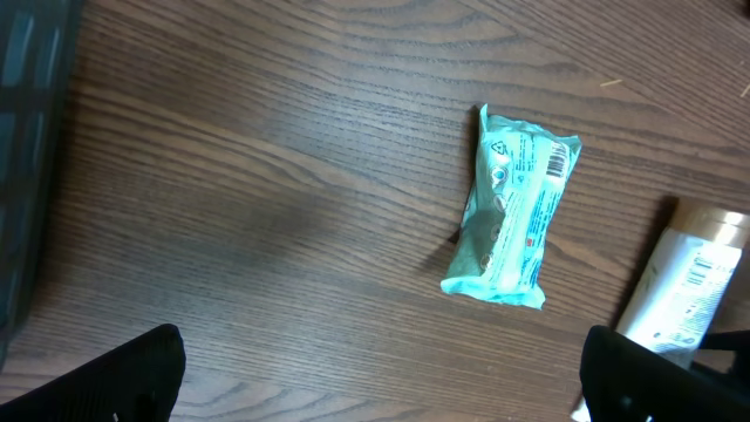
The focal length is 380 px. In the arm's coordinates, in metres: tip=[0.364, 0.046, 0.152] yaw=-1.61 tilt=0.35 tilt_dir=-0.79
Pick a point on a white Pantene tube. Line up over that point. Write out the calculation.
White Pantene tube: at (670, 310)
Where the gripper would land: (316, 215)
Error right in the picture ≈ 0.276 m
Error up in the picture ≈ -0.081 m
Picture right, in the arm's axes = (cos(yaw), sin(yaw)) = (cos(-1.61), sin(-1.61)) = (-0.039, -0.999)
Picture up, in the arm's axes = (-sin(yaw), cos(yaw)) = (0.999, -0.039)
Move = error right × picture right + error up × picture up = 0.276 × (-0.039, -0.999) + (-0.081) × (0.999, -0.039) = (-0.092, -0.273) m
Goal = tip + move = (0.364, 0.046) + (-0.092, -0.273) = (0.272, -0.227) m
Distance to move = √((-0.092)² + (-0.273)²) = 0.288 m
Lined up already (within 0.02 m)? 0.288 ≥ 0.02, so no
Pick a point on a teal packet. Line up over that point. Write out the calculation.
Teal packet: at (527, 157)
Where the gripper would land: (316, 215)
Error right in the picture ≈ 0.131 m
Error up in the picture ≈ 0.039 m
Picture right, in the arm's axes = (cos(yaw), sin(yaw)) = (cos(-1.61), sin(-1.61)) = (-0.039, -0.999)
Picture up, in the arm's axes = (-sin(yaw), cos(yaw)) = (0.999, -0.039)
Move = error right × picture right + error up × picture up = 0.131 × (-0.039, -0.999) + 0.039 × (0.999, -0.039) = (0.034, -0.132) m
Goal = tip + move = (0.364, 0.046) + (0.034, -0.132) = (0.398, -0.086) m
Distance to move = √(0.034² + (-0.132)²) = 0.136 m
Lined up already (within 0.02 m)? 0.136 ≥ 0.02, so no
